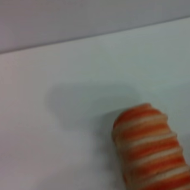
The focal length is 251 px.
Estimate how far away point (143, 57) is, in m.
0.33
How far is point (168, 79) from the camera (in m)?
0.32
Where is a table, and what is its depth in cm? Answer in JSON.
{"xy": [118, 62], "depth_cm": 32.0}
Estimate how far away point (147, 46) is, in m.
0.33
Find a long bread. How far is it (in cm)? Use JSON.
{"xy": [153, 146], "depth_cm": 23.3}
